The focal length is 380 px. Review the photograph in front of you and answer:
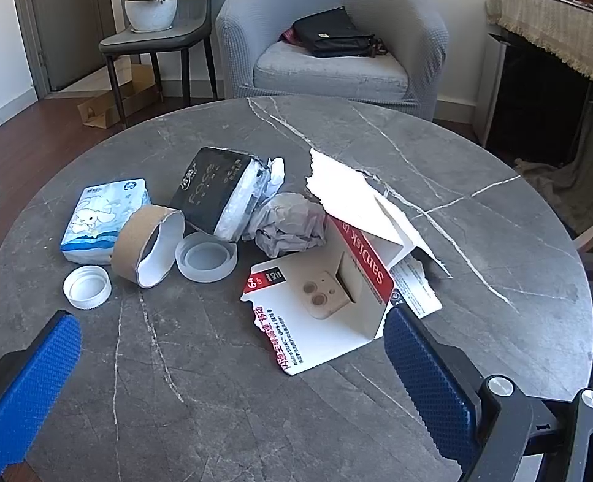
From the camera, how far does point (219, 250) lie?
0.809ft

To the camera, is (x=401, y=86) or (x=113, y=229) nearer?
(x=113, y=229)

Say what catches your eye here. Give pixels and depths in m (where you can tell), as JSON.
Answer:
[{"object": "cardboard tape core", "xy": [145, 244], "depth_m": 0.202}, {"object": "white cap", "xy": [86, 287], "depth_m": 0.216}, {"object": "clear lid", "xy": [205, 256]}, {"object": "round grey marble table", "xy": [292, 431], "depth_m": 0.164}, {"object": "crumpled grey paper", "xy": [287, 226], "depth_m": 0.223}, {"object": "torn red-and-white card box", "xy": [329, 295], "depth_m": 0.221}]

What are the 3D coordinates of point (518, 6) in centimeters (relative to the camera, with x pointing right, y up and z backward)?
(90.5, 83.7, -104.9)

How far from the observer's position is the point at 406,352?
0.103 metres

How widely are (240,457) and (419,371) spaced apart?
0.340 ft

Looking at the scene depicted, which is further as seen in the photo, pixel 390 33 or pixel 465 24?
pixel 465 24

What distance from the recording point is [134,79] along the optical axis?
1713 millimetres

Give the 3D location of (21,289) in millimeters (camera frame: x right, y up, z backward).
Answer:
(-188, -40, -210)

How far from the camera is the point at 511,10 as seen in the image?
1111 millimetres

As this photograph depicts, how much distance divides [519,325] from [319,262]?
0.464ft

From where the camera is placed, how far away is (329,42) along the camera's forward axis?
1134mm

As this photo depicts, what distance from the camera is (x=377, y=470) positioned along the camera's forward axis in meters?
0.149

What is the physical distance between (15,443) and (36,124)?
2.166 m

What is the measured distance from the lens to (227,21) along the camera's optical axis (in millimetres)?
930

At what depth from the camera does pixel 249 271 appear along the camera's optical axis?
24.0cm

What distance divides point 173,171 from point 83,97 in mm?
2102
